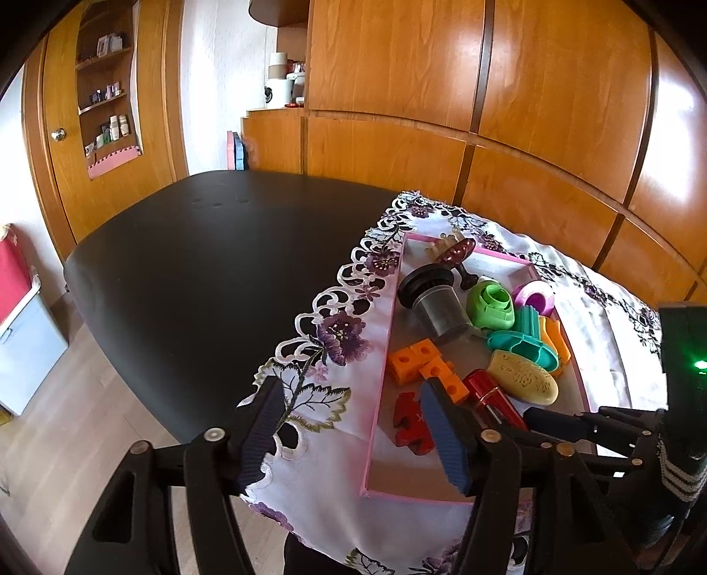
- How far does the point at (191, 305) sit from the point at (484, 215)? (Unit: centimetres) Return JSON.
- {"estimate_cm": 57.4}
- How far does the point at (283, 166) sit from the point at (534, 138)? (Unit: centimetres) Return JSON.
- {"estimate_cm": 62.5}
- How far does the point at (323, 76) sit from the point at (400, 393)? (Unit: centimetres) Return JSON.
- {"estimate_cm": 64.8}
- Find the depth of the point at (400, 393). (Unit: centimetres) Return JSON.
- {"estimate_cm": 19.1}
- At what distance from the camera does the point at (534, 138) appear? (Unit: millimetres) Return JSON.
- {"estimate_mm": 364}
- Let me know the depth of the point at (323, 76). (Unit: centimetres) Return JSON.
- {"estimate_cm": 44.5}
